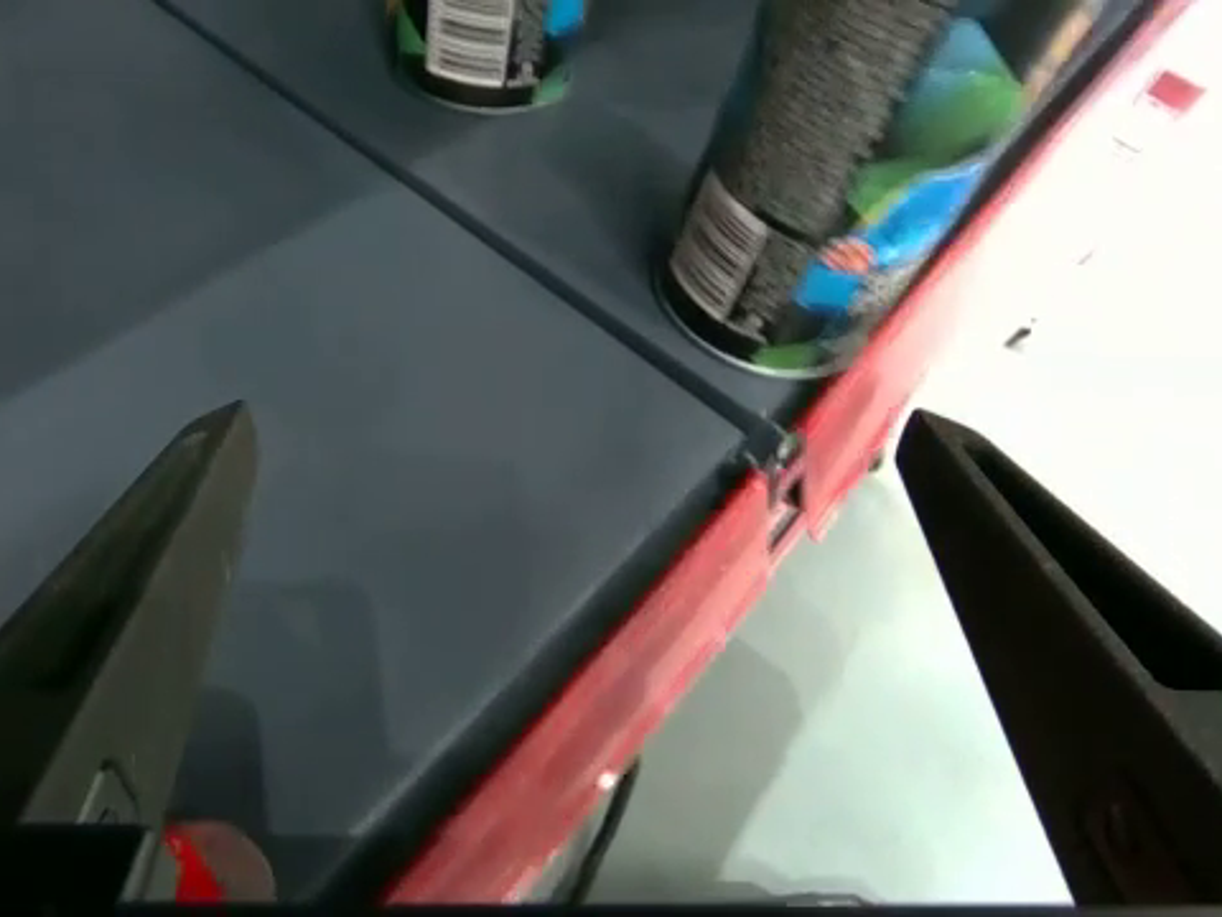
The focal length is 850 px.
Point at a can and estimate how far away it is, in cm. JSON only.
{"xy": [887, 90], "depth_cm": 17.4}
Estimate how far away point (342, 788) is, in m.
0.167
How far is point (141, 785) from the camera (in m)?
0.090
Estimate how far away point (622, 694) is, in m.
0.202
